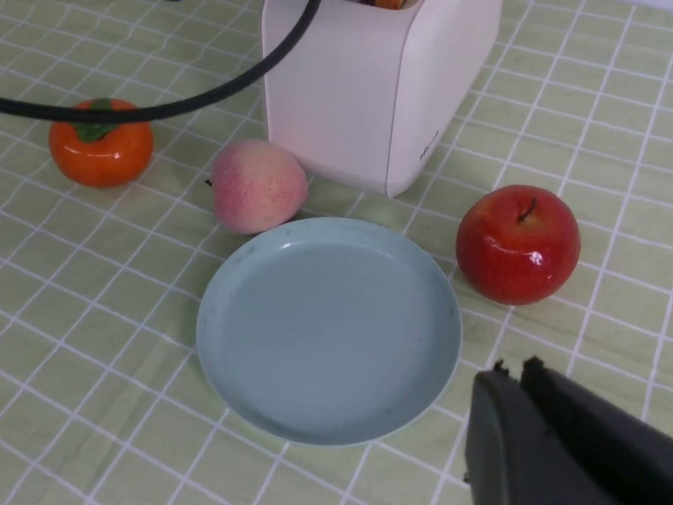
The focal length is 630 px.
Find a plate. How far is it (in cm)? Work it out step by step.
Location: (329, 330)
Opposite edges: (196, 323), (461, 339)
Span in pixels = sqrt((461 - 196)^2 + (339 - 323)^2) = 265 px
Actual span: about 18.6 cm
Distance = focal length * actual span / span in pixels = 630 * 18.6 / 265 = 44.2 cm
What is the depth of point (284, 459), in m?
0.414
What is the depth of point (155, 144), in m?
0.615
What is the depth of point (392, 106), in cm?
43.5
